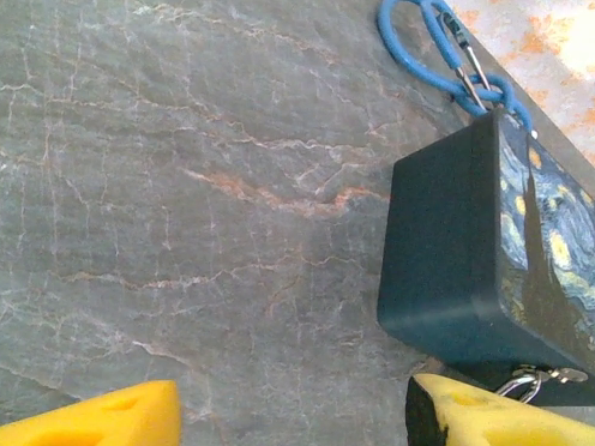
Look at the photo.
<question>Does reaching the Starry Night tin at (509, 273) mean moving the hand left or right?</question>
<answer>Right.</answer>
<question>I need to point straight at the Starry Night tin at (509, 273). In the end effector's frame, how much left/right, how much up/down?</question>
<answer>Right 10.0 cm, down 4.2 cm.</answer>
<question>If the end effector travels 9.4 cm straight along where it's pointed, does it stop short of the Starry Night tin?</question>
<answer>Yes.</answer>
